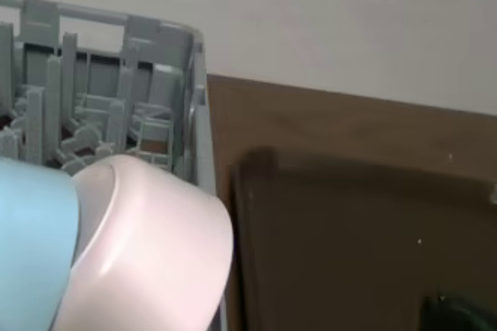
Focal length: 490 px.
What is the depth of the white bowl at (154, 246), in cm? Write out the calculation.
True size: about 5.3 cm
Edge pixels: (69, 281), (213, 315)
Size in the image = sqrt((213 - 69)^2 + (315 - 281)^2) = 148 px
Depth = focal length * true size / size in the image = 490 * 5.3 / 148 = 17.5 cm
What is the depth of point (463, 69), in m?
0.635
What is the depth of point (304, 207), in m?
0.412
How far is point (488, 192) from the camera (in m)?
0.475
